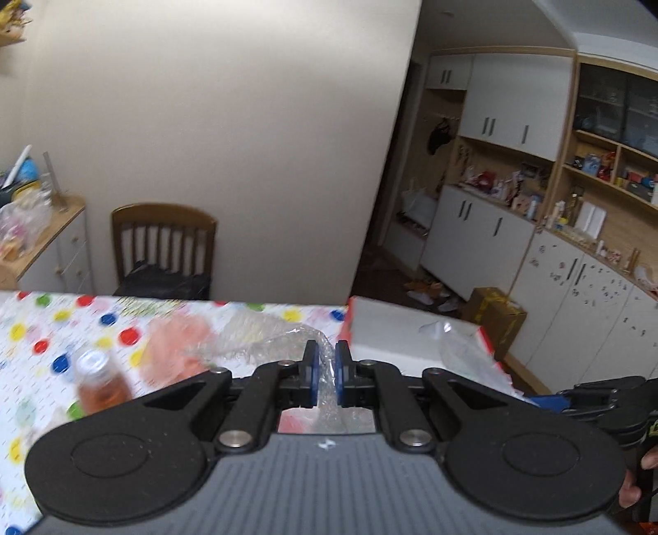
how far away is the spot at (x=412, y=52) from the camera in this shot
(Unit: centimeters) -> Approximately 242.2 centimeters.
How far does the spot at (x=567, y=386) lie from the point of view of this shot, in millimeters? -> I'd say 1409 millimeters.
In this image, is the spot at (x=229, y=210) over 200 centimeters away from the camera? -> No.
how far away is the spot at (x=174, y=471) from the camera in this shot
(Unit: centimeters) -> 4.3 centimeters from the camera.
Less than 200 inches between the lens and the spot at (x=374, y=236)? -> Yes.
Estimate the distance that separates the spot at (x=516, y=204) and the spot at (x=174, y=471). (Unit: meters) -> ~2.539 meters
